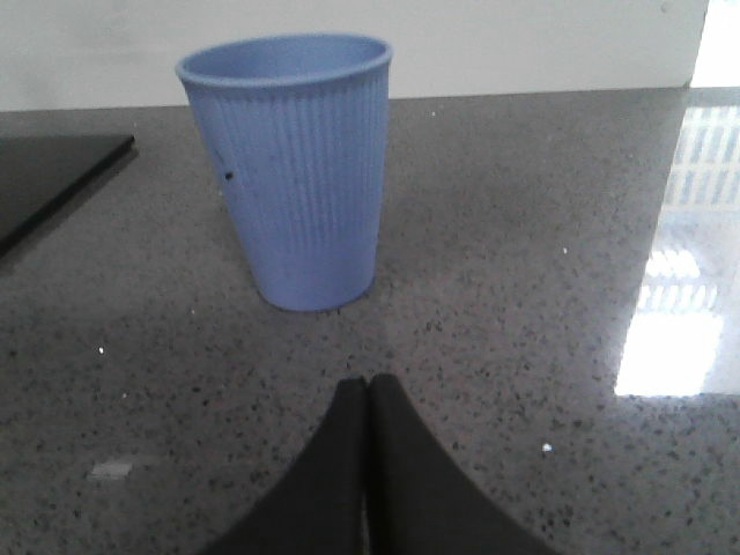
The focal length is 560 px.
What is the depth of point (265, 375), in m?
0.219
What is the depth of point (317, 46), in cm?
25.3
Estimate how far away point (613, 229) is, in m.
0.298
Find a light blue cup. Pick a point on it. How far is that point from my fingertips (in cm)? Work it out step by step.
Where the fingertips would meet: at (377, 419), depth ≈ 11.7 cm
Light blue cup: at (291, 109), depth ≈ 19.7 cm
Ahead = object depth - fingertip depth = 19.7 - 11.7 = 8.0 cm
Right of the fingertips ≈ -2.9 cm
Down from the fingertips ≈ -8.6 cm
Straight-line distance = sqrt(ahead^2 + right^2 + down^2) = sqrt(8.0^2 + (-2.9)^2 + (-8.6)^2) = 12.1 cm
